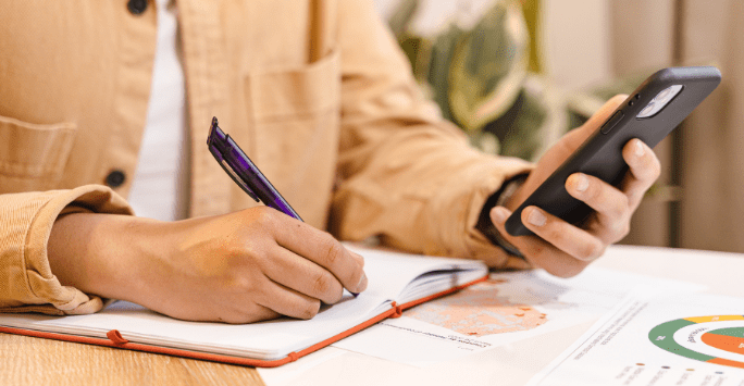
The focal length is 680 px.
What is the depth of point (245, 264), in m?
0.360
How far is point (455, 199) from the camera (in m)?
0.543
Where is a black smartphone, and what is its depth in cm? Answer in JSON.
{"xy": [615, 134], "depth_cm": 39.3}
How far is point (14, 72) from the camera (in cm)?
49.0
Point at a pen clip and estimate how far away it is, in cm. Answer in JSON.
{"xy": [237, 179], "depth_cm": 36.7}
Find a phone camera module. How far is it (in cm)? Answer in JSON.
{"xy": [659, 101], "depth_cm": 38.3}
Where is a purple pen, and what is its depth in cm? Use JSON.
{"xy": [245, 171], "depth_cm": 36.0}
